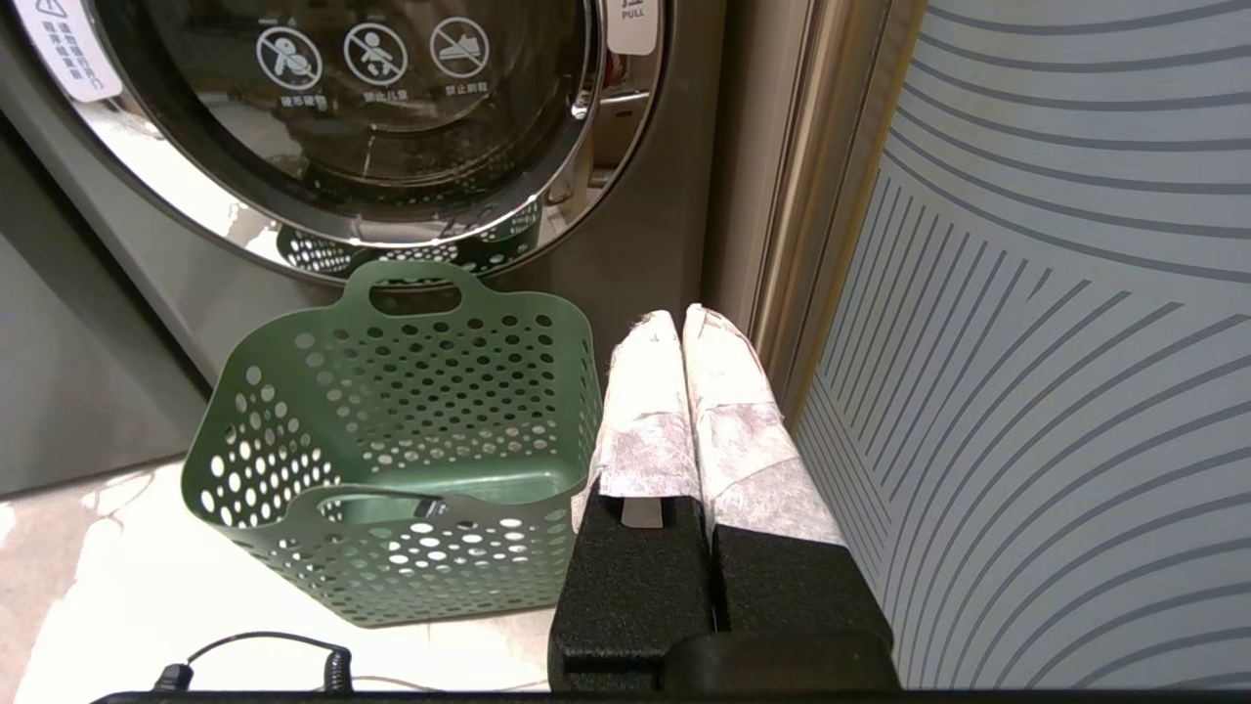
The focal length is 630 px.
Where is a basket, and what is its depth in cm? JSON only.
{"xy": [410, 391], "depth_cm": 78.8}
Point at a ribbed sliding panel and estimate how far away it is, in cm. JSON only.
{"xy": [1055, 343], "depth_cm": 24.4}
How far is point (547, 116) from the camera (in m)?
0.638
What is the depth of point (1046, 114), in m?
0.228
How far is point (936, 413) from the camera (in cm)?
32.7
